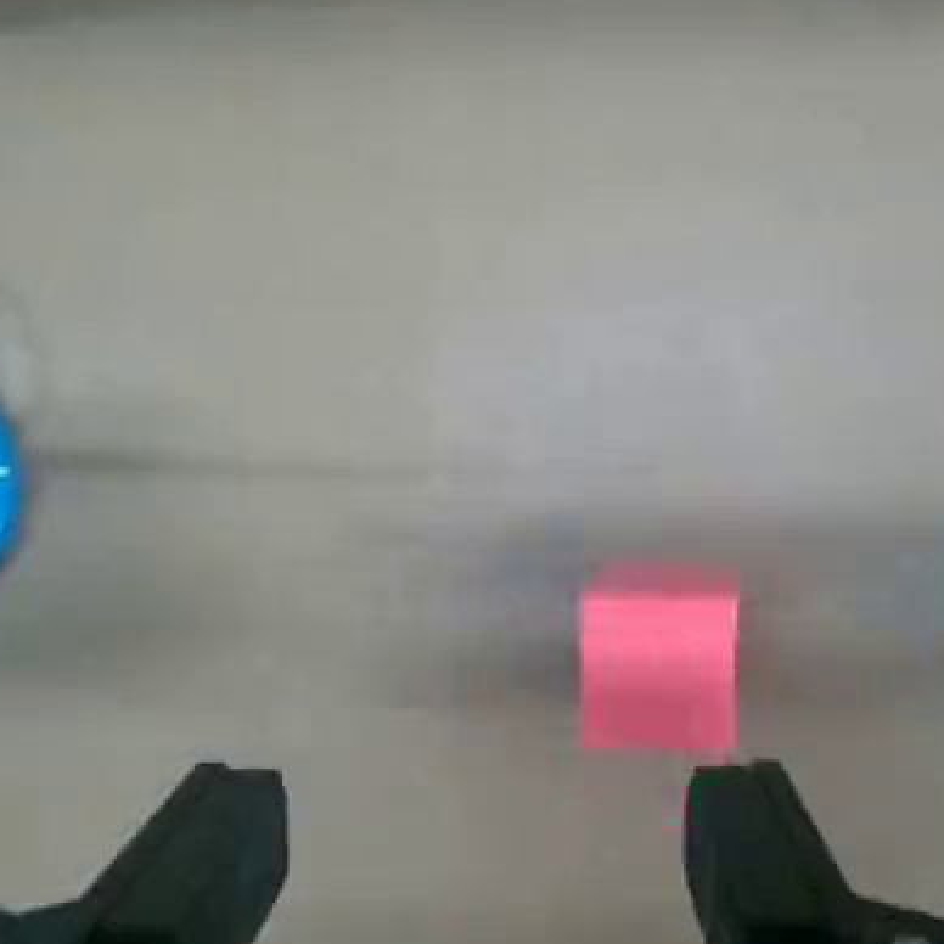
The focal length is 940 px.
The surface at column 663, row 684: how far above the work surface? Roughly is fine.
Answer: 123 millimetres
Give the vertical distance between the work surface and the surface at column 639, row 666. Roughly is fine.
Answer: 122 millimetres
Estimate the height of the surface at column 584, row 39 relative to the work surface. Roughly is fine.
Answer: 0 millimetres
